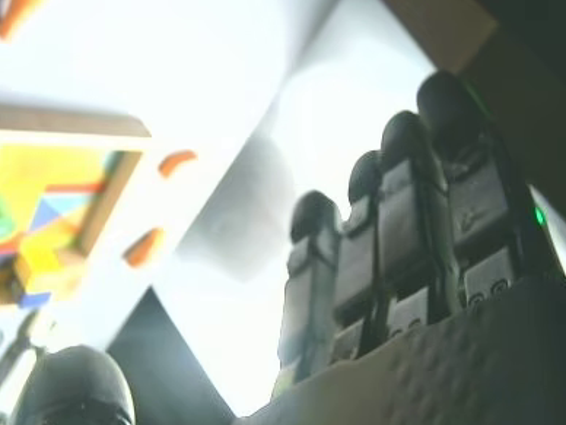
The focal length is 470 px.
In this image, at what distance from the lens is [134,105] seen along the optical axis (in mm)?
419

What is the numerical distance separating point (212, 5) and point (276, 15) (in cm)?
7.1

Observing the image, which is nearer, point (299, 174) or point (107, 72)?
point (107, 72)

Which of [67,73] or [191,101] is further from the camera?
[191,101]

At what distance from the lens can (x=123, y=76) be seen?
39.0cm

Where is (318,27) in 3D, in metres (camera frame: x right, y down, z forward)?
(0.036, -0.179, 0.486)

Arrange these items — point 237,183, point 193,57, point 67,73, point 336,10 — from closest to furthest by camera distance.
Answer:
1. point 67,73
2. point 193,57
3. point 336,10
4. point 237,183

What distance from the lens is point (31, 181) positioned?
1.318ft

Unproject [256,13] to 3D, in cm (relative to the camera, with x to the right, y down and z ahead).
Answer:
(-2.2, -16.7, 42.7)

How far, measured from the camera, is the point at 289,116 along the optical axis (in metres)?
0.544

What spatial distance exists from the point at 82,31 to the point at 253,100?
191 mm

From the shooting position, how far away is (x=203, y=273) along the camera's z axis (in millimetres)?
653

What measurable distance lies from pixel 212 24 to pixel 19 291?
0.978 feet

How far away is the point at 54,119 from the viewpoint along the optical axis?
1.199 feet

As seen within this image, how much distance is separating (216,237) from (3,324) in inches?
9.99

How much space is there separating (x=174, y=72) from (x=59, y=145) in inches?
4.48

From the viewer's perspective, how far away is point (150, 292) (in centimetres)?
70.5

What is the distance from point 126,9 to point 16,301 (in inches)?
11.36

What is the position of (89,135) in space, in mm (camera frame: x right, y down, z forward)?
(-143, -56, 373)

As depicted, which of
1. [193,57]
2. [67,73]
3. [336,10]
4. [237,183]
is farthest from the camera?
[237,183]

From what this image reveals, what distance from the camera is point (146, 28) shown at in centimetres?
37.3

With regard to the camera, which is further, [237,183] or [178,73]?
[237,183]

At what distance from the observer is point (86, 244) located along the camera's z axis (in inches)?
19.17
